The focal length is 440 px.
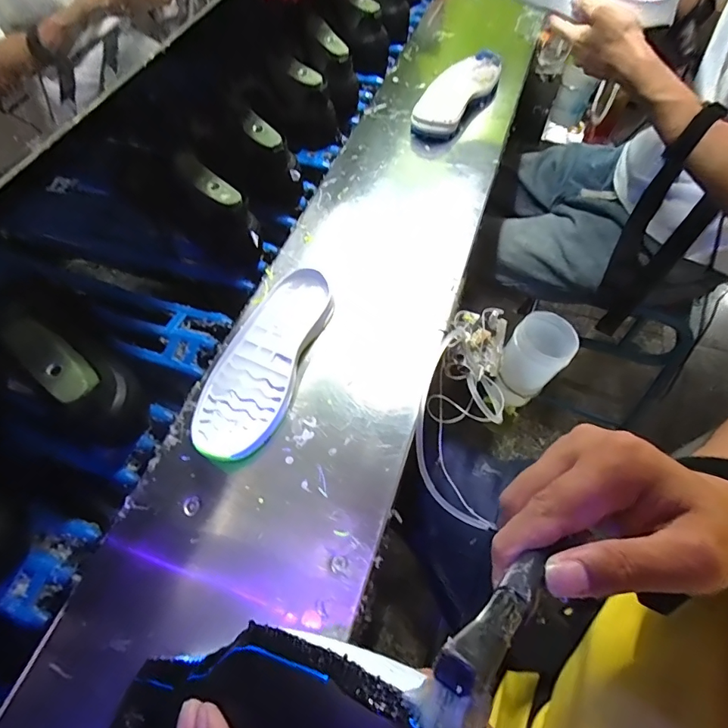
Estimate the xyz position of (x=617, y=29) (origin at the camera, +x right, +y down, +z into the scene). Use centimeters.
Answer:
(29.1, -38.4, 50.2)

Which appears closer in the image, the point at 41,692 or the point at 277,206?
the point at 41,692

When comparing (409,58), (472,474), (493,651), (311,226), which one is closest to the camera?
(493,651)

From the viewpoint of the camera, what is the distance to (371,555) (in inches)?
15.38

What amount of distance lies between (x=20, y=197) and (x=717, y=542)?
3.153ft

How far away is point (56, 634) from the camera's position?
0.367m

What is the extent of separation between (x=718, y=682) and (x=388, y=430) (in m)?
0.290

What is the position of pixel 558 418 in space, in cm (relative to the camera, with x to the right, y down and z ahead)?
(52.4, 14.8, 118.4)

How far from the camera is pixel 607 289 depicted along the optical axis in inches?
28.60

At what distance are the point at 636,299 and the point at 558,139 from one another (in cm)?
76.1

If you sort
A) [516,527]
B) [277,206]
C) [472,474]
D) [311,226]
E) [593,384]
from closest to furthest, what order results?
[516,527]
[472,474]
[311,226]
[277,206]
[593,384]

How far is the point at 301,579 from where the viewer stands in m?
0.383

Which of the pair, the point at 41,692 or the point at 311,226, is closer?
the point at 41,692

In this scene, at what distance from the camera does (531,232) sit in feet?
2.512

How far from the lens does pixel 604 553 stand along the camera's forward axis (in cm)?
19.0

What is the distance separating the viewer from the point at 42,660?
36.1 centimetres

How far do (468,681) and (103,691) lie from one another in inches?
14.25

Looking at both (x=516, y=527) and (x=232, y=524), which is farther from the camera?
(x=232, y=524)

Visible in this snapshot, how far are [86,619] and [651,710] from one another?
419 mm

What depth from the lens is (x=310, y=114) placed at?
2.306 ft

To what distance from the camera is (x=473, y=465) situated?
1.797 feet

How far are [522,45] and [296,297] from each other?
2.638 ft

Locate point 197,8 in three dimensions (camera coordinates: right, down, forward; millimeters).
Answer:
(-294, -625, 772)
